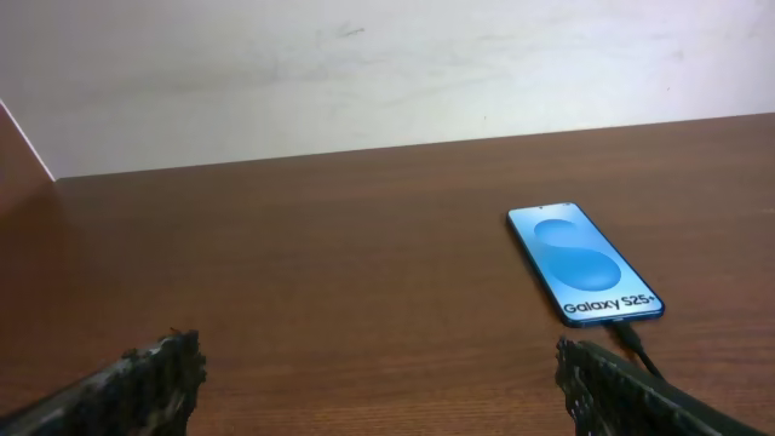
The arm's lateral step to align the jaws with the phone @ 598,291 is 17 centimeters right.
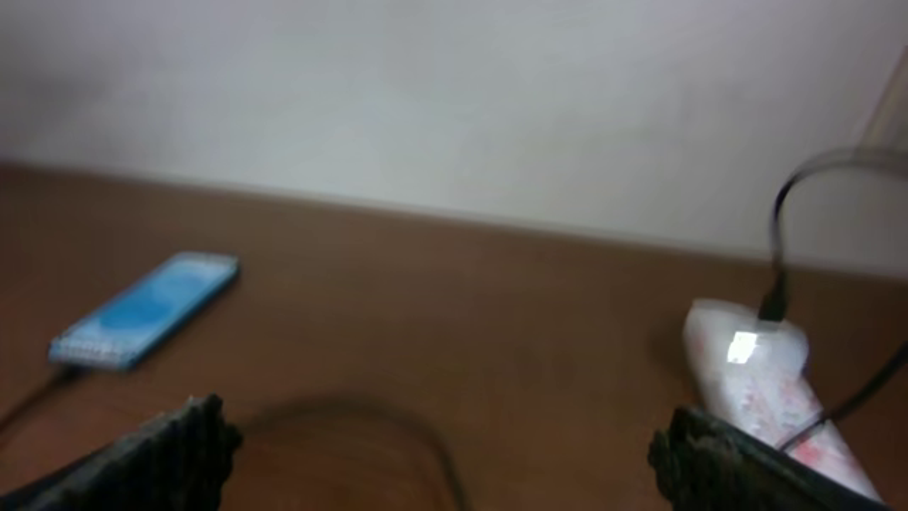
The arm's lateral step to align the jaws with the phone @ 105,342 is 28 centimeters left.
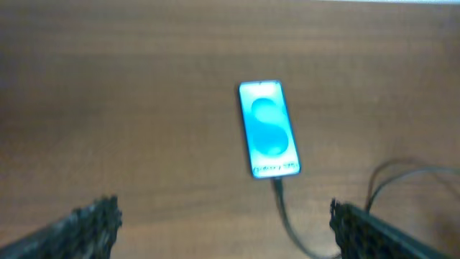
The arm's lateral step to align the jaws with the phone @ 272,150 is 6 centimeters right.
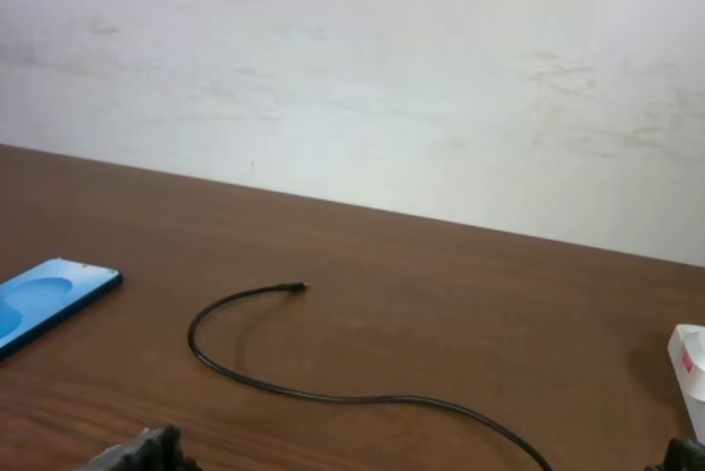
The arm's lateral step to align the jaws with the phone @ 9,315 is 31 centimeters left.
